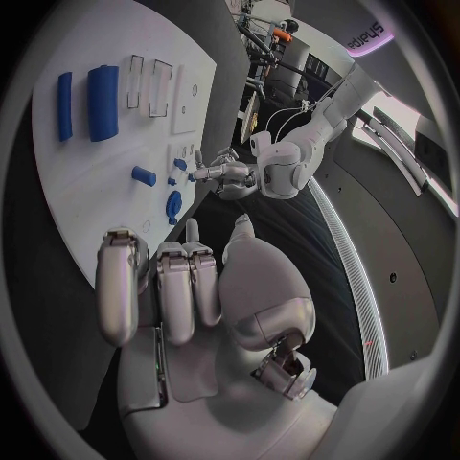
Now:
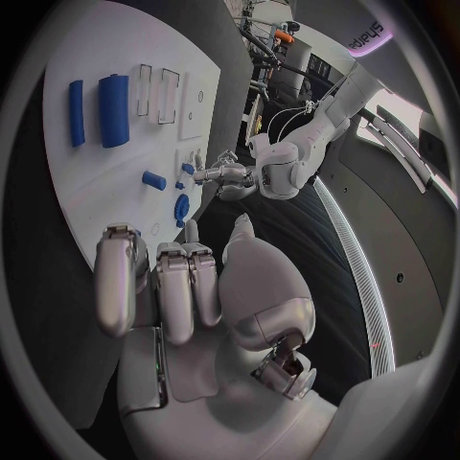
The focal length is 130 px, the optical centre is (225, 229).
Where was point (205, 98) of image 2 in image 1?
[199, 92]
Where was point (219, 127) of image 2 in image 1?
[214, 123]
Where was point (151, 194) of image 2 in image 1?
[141, 190]
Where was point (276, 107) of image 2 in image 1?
[272, 106]
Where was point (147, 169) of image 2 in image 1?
[137, 164]
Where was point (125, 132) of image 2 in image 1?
[114, 126]
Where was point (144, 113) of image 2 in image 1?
[134, 106]
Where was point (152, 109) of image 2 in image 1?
[143, 102]
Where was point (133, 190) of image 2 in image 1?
[123, 186]
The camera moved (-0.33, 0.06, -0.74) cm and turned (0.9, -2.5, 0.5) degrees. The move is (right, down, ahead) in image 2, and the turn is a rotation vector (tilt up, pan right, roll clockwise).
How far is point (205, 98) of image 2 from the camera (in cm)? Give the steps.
Same point in image 1: (199, 92)
Lens distortion: too large to triangulate
Estimated depth ≈ 24.2 cm
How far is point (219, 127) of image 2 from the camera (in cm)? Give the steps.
Same point in image 1: (214, 123)
Lens distortion: too large to triangulate
Estimated depth ≈ 41.3 cm
